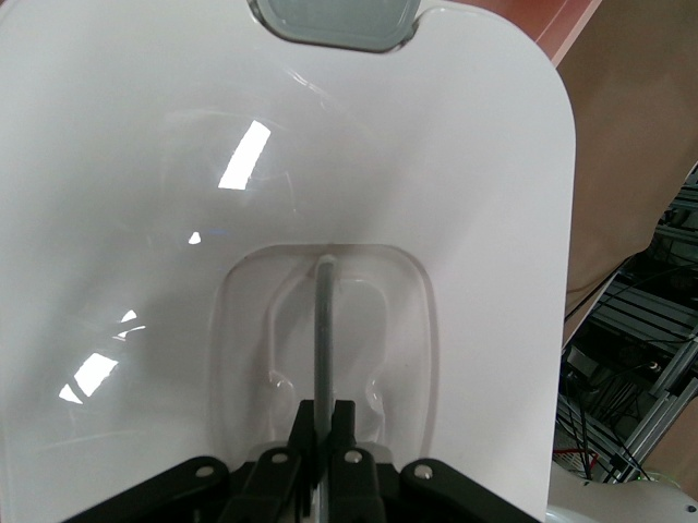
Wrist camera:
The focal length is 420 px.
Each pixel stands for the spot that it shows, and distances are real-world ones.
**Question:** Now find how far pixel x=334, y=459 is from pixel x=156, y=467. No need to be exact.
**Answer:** Somewhere around 12cm.

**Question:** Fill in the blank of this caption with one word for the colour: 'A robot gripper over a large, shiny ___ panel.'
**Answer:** White

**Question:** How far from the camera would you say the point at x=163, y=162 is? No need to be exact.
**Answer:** The depth is 18cm.

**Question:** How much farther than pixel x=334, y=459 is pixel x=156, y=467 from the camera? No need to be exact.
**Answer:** Roughly 7cm farther from the camera.

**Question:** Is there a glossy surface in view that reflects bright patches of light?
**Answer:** Yes, there is.

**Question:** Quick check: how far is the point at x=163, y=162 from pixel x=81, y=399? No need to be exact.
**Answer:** ~11cm

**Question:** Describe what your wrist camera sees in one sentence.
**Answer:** Black gripper fingers sit on either side of a thin grey bar over a recess in a large glossy white panel, with a brown surface, metal framing and cables off to the right.

